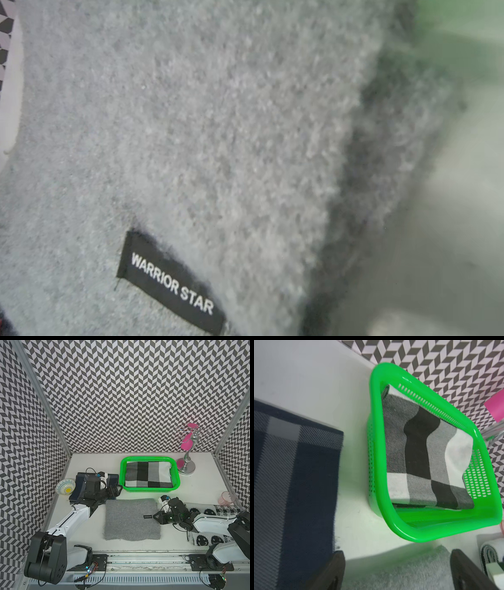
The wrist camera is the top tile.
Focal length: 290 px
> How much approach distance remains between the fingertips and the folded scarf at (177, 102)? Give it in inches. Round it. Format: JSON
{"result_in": 1}
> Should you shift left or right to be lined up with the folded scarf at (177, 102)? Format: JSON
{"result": "left"}
